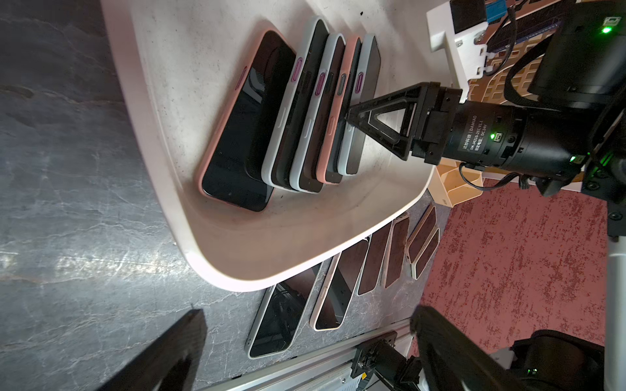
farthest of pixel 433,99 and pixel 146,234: Pixel 433,99.
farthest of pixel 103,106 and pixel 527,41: Pixel 527,41.
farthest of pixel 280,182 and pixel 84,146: Pixel 280,182.
